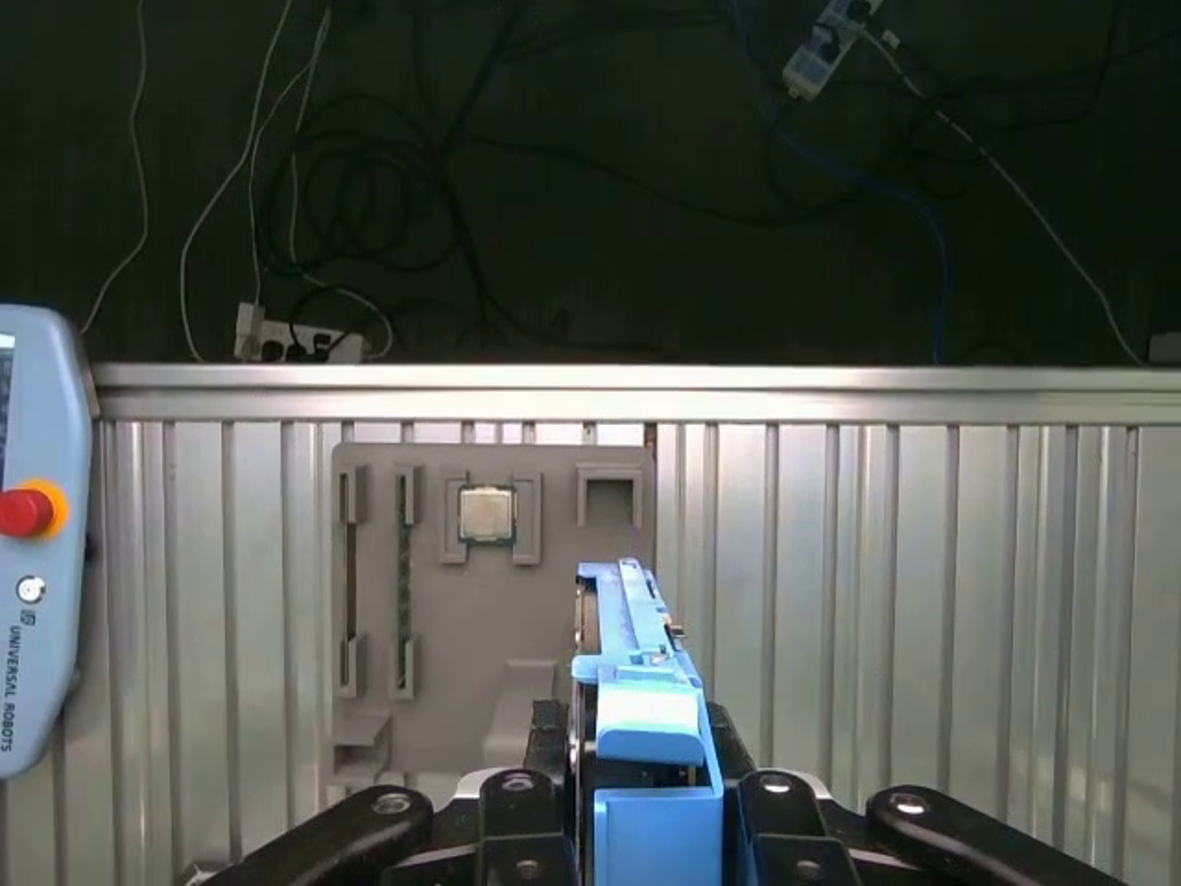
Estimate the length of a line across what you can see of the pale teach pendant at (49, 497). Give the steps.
Physical size ≈ 27.0 cm
Opposite edges: (49, 311), (49, 739)
Size in pixels = 739 - 311 = 428 px
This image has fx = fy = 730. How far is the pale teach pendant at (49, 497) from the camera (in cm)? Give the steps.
Distance from the camera = focal length × physical size / size in pixels = 730 × 27.0 / 428 = 46.1 cm
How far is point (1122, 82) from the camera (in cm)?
128.5
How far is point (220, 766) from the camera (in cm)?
48.9
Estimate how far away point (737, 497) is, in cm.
48.1
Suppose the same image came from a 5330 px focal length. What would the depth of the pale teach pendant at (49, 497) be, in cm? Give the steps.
Distance from the camera = focal length × physical size / size in pixels = 5330 × 27.0 / 428 = 336.2 cm
